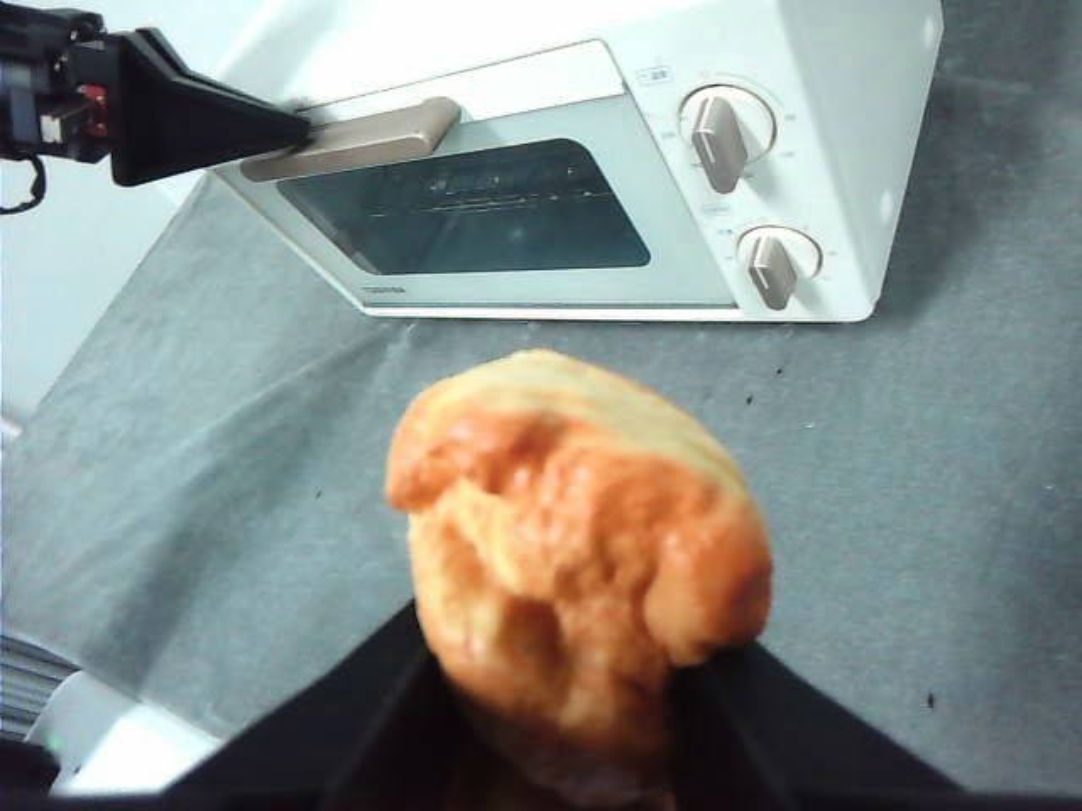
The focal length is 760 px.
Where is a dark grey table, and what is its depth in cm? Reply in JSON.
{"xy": [949, 507], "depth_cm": 32.8}
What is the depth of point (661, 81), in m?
0.281
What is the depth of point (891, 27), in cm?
34.4
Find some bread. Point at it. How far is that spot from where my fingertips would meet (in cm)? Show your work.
Where the fingertips would meet: pixel (560, 586), depth ≈ 12.3 cm
Bread: pixel (584, 549), depth ≈ 7.9 cm
Ahead = object depth - fingertip depth = 7.9 - 12.3 = -4.4 cm
Right of the fingertips ≈ 0.2 cm
Down from the fingertips ≈ -1.4 cm
Total distance = sqrt(ahead^2 + right^2 + down^2) = sqrt((-4.4)^2 + 0.2^2 + (-1.4)^2) = 4.6 cm
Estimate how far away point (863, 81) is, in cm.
31.3
